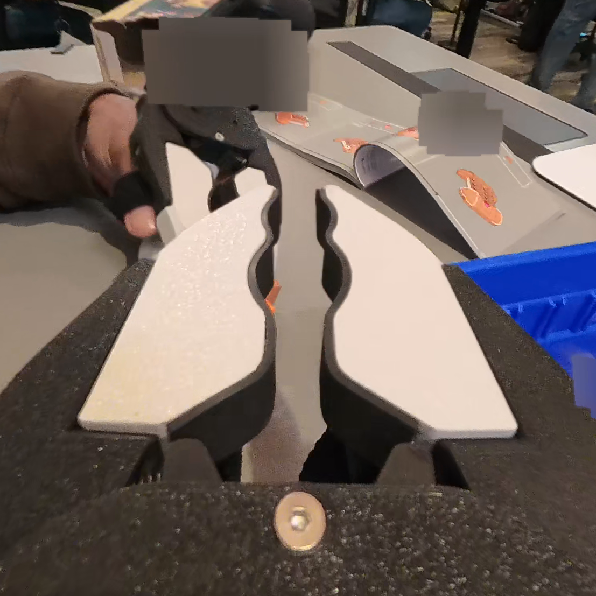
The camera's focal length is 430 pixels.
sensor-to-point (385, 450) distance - 7.6 centimeters
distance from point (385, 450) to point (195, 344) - 3.6 centimeters
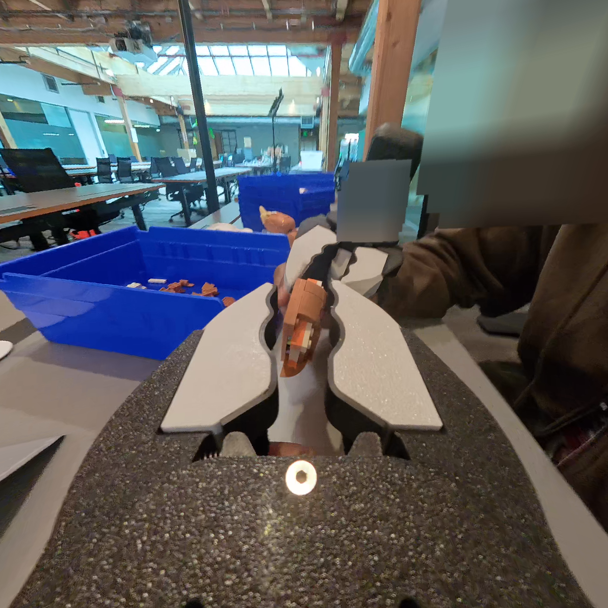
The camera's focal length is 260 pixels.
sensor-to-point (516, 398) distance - 42.7 centimeters
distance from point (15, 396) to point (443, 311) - 50.8 centimeters
